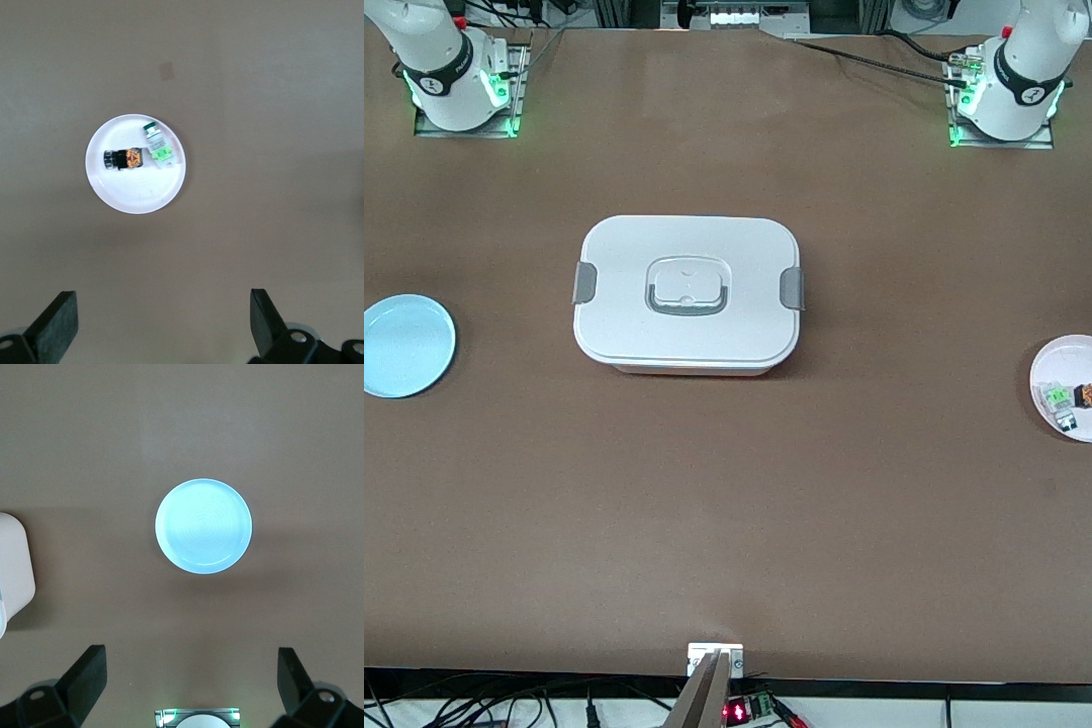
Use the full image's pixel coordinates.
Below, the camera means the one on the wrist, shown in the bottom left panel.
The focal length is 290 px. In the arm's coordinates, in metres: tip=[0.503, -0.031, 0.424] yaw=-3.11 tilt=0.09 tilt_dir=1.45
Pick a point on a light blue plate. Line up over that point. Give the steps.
Light blue plate: at (203, 525)
Spot straight below the gripper: (209, 533)
Gap right in the picture ≈ -0.011 m
Gap up in the picture ≈ 0.015 m
Picture right, in the arm's axes = (cos(yaw), sin(yaw)) = (cos(-3.11), sin(-3.11)) = (-1.000, -0.032)
Picture up, in the arm's axes = (-sin(yaw), cos(yaw)) = (0.032, -1.000)
Move = gap right × picture right + gap up × picture up = -0.011 × (-1.000, -0.032) + 0.015 × (0.032, -1.000) = (0.011, -0.015) m
Goal = tip + move = (0.503, -0.031) + (0.011, -0.015) = (0.514, -0.046) m
Length of the move = √(0.011² + (-0.015)²) = 0.019 m
Lined up already (within 0.02 m)? 0.019 < 0.02, so yes
